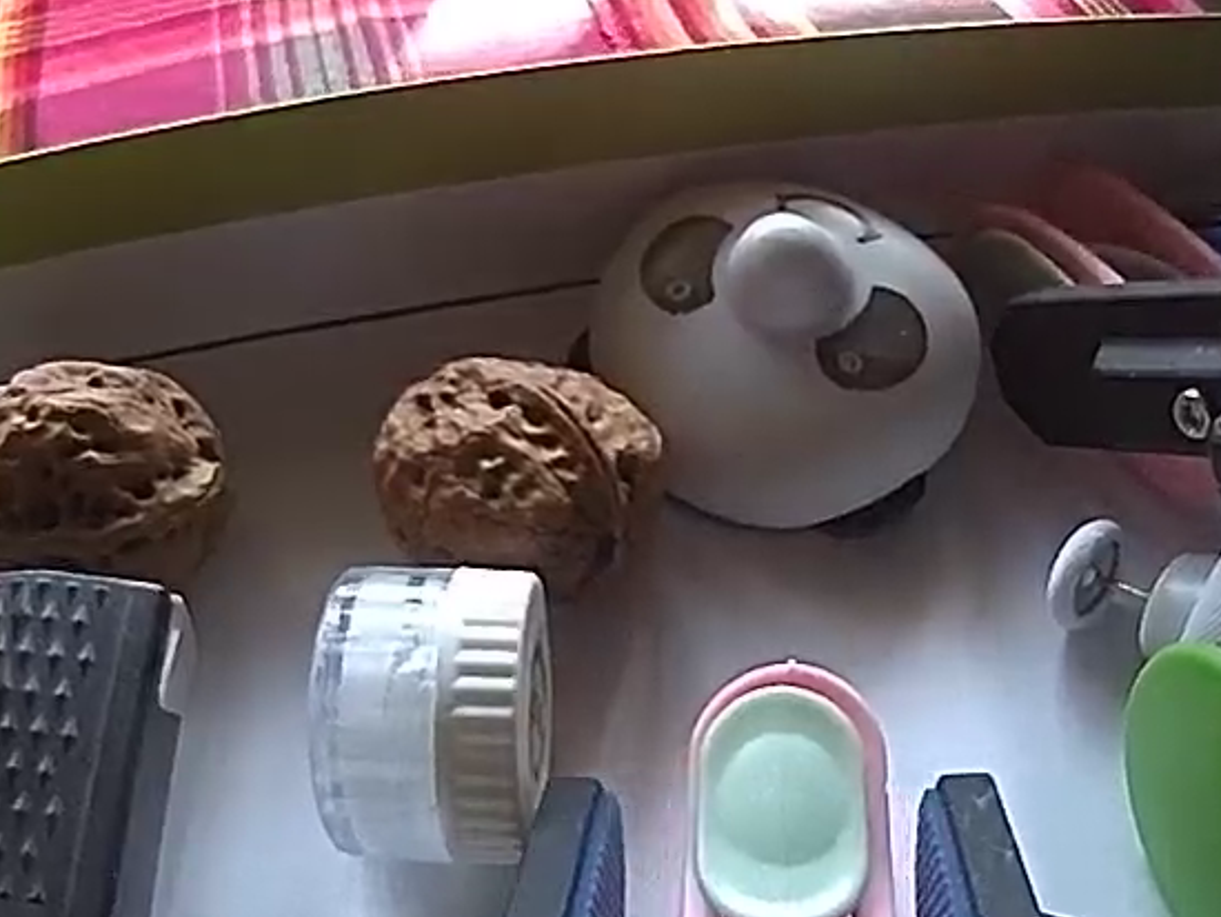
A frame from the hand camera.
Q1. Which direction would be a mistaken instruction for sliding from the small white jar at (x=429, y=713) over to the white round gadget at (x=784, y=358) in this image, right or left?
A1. Left

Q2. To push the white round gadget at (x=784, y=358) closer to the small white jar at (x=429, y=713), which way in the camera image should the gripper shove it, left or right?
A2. Left

